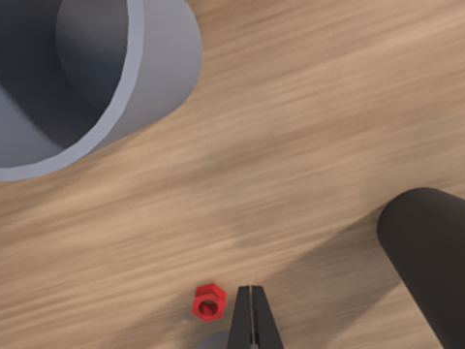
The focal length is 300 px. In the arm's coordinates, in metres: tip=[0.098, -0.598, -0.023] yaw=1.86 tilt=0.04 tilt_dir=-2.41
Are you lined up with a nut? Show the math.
Nut: pixel (207, 308)
Going straight down, the gripper lands at: (248, 256)
Gap right in the picture: about -0.027 m
Gap up in the picture: about -0.035 m
Picture right, in the arm's axes = (cos(yaw), sin(yaw)) = (cos(1.86), sin(1.86)) = (-0.285, 0.958)
Picture up, in the arm's axes = (-sin(yaw), cos(yaw)) = (-0.958, -0.285)
Move = gap right * picture right + gap up * picture up = -0.027 * (-0.285, 0.958) + (-0.035) * (-0.958, -0.285) = (0.041, -0.016) m
Goal = tip + move = (0.098, -0.598) + (0.041, -0.016) = (0.139, -0.614) m
Length of the move = sqrt(0.041^2 + (-0.016)^2) = 0.044 m
Lined up (within 0.02 m)? 0.044 >= 0.02, so no
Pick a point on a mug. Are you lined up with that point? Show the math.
Mug: pixel (53, 79)
Going straight down, the gripper lands at: (248, 256)
Gap right in the picture: about -0.089 m
Gap up in the picture: about 0.105 m
Picture right, in the arm's axes = (cos(yaw), sin(yaw)) = (cos(1.86), sin(1.86)) = (-0.285, 0.958)
Picture up, in the arm's axes = (-sin(yaw), cos(yaw)) = (-0.958, -0.285)
Move = gap right * picture right + gap up * picture up = -0.089 * (-0.285, 0.958) + 0.105 * (-0.958, -0.285) = (-0.075, -0.115) m
Goal = tip + move = (0.098, -0.598) + (-0.075, -0.115) = (0.023, -0.713) m
Length of the move = sqrt((-0.075)^2 + (-0.115)^2) = 0.137 m
Lined up (within 0.02 m)? 0.137 >= 0.02, so no
